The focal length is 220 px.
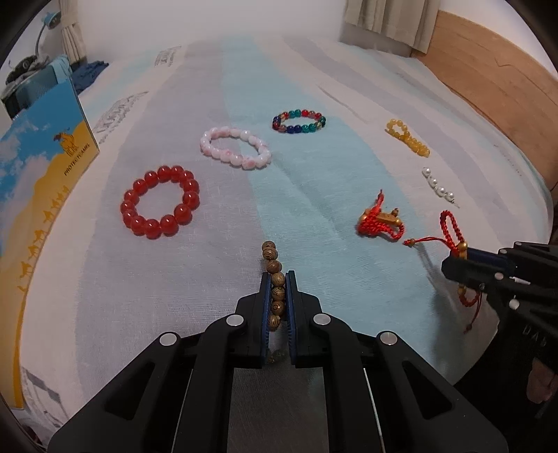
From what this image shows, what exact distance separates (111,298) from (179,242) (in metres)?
0.07

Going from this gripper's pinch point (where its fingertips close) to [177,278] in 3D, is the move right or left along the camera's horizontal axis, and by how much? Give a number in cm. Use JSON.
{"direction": "left", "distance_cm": 6.5}

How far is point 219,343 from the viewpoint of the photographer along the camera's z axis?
65mm

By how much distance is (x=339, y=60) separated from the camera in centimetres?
61.4

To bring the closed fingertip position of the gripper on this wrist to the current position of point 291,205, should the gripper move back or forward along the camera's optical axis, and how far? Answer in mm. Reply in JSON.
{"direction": "forward", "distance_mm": 41}

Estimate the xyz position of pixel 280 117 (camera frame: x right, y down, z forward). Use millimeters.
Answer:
(4, -143, 248)

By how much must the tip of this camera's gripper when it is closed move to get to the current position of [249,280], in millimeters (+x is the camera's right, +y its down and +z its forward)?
(-17, -2, 2)

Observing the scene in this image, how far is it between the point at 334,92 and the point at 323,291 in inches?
15.74

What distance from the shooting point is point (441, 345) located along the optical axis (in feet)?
0.36

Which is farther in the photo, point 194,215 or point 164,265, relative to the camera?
point 194,215

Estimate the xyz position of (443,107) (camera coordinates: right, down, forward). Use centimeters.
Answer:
(58.8, -43.2, 49.3)

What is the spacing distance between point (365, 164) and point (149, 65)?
35.29 inches

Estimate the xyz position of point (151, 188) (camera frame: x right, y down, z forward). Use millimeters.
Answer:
(-114, -37, 168)

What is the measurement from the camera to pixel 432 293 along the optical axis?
0.13m

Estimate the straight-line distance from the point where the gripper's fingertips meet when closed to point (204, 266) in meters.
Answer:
0.05

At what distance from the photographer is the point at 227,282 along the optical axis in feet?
0.43

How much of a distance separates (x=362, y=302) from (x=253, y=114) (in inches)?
10.08

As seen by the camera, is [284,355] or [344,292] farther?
[344,292]

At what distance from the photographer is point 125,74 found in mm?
509

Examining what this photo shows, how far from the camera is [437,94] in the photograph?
61.0cm

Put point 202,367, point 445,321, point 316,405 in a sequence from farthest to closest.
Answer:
point 445,321
point 316,405
point 202,367

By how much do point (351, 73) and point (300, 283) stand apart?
699 mm

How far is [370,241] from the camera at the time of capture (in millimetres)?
158

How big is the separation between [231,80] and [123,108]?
0.24 metres

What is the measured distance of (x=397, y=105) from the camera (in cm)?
37.3

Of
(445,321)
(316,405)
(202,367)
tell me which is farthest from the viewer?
(445,321)
